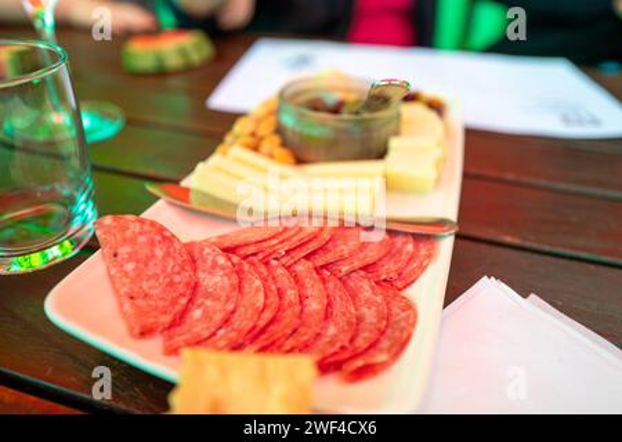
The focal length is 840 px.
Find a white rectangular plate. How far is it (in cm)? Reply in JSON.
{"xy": [331, 394], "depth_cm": 34.4}
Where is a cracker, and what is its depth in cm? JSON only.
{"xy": [242, 383], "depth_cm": 32.5}
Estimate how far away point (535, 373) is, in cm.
37.0
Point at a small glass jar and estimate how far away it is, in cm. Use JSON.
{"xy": [333, 126], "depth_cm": 49.9}
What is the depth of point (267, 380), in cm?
32.5
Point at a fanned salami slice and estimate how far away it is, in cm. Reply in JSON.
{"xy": [145, 271], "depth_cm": 39.0}
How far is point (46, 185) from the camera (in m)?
0.445
